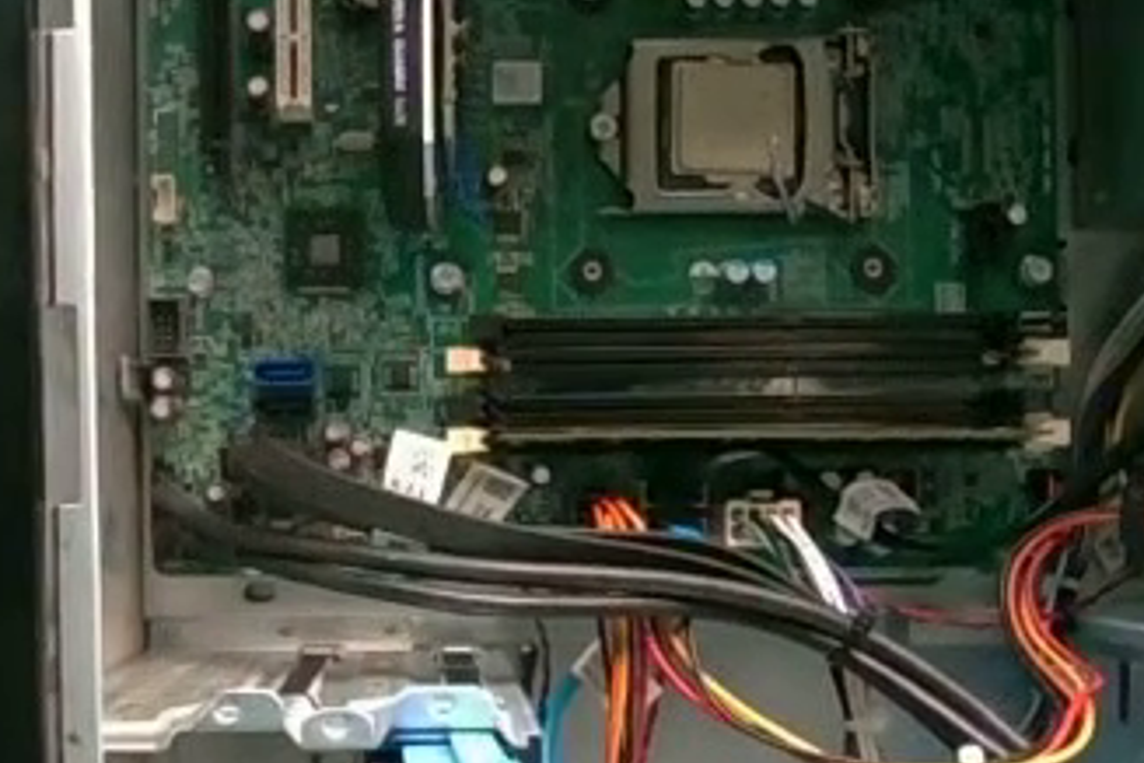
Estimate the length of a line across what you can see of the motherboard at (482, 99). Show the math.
Actual span ≈ 24.4 cm
Edge pixels: (145, 99), (1054, 99)
Span in the image = 1054 − 145 = 909 px
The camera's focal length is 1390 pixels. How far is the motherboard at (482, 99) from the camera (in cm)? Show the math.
Depth = focal length × actual span ÷ span in the image = 1390 × 24.4 ÷ 909 = 37.3 cm
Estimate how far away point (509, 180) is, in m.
0.370
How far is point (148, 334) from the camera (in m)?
0.366
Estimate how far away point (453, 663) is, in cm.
31.2
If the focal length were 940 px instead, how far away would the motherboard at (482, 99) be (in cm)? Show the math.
Depth = focal length × actual span ÷ span in the image = 940 × 24.4 ÷ 909 = 25.2 cm
